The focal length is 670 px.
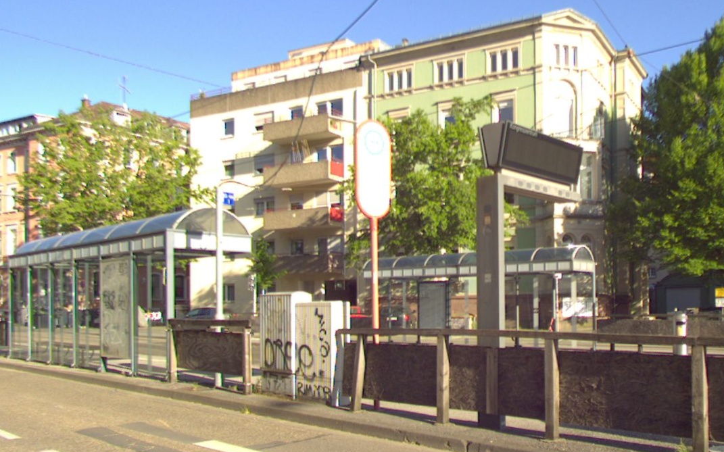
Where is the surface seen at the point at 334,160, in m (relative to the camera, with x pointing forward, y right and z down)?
(46.21, -1.64, -4.18)

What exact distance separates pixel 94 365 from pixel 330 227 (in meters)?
25.1

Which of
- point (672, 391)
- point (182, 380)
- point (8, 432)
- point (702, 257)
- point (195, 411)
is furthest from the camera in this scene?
point (702, 257)

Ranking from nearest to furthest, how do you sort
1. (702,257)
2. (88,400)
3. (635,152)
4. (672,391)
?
1. (672,391)
2. (88,400)
3. (702,257)
4. (635,152)

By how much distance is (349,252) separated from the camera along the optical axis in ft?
114

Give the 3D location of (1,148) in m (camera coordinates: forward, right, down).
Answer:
(64.10, -31.07, -6.32)

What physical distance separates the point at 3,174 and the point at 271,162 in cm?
3089

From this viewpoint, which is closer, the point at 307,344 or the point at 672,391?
the point at 672,391

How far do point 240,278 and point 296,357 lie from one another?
38.1 m

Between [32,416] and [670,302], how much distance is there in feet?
155

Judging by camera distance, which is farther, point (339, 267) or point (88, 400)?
point (339, 267)

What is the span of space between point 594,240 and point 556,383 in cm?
2960

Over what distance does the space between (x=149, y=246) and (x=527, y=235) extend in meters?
26.0

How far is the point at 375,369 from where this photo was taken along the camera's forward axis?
8.16 metres

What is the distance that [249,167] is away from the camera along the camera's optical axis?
4702cm

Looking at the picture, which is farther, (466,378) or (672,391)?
(466,378)

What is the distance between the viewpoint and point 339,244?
4232 centimetres

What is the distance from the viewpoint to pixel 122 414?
30.6ft

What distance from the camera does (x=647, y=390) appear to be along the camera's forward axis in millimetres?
5502

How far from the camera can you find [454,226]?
30473mm

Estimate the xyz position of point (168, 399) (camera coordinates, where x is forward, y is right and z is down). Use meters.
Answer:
(10.55, -2.92, 2.59)

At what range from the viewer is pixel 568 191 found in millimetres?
7922

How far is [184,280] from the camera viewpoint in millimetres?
63386
